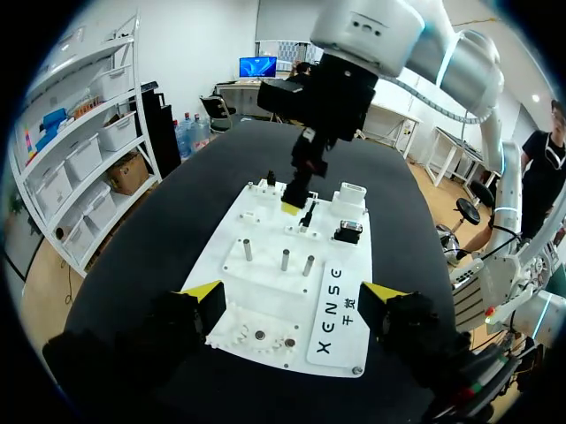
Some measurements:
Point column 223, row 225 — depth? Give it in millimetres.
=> Approximately 299 mm
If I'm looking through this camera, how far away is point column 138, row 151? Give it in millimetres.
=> Approximately 1105 mm
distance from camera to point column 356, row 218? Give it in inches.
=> Approximately 13.1 in
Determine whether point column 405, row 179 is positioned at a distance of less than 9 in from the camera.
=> No
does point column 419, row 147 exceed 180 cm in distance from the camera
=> Yes
